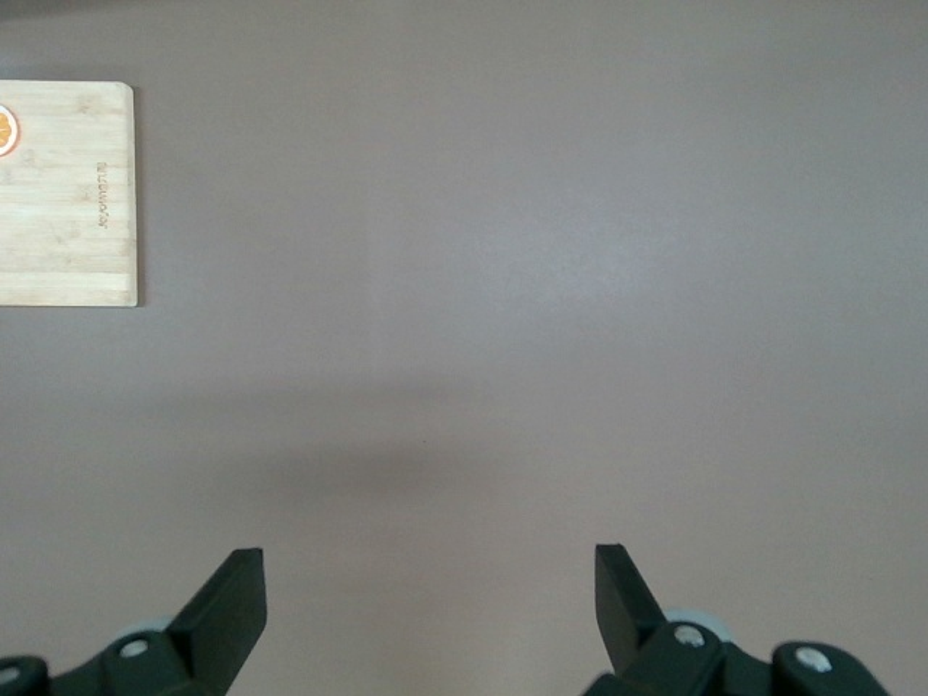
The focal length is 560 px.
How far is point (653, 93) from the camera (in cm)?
59.7
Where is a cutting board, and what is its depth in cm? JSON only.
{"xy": [65, 131], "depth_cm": 59.7}
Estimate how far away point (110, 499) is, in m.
0.642
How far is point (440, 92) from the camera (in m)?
0.602
